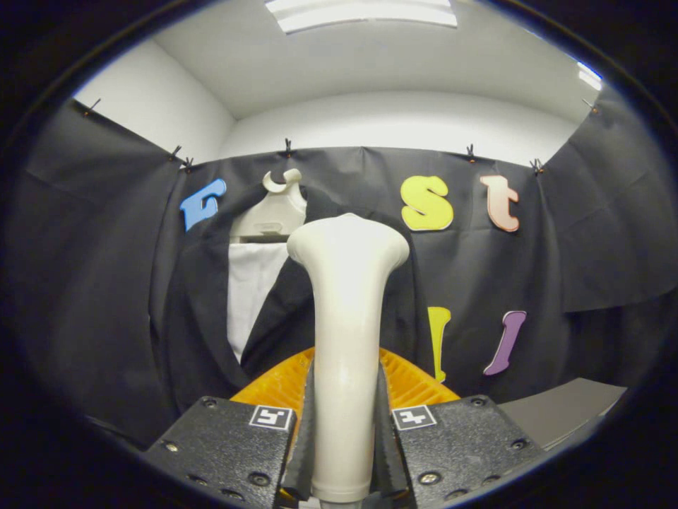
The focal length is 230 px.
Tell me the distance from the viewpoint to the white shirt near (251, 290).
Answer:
29.5 cm
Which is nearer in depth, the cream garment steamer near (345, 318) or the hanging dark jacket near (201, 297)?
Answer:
the cream garment steamer
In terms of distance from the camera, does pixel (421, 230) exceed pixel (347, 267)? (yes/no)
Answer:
yes
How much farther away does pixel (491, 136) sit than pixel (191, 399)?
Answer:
64.5 cm
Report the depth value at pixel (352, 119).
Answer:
130.7 cm
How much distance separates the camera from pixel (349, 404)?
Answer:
8.6 cm
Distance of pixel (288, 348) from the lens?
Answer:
26.1 cm
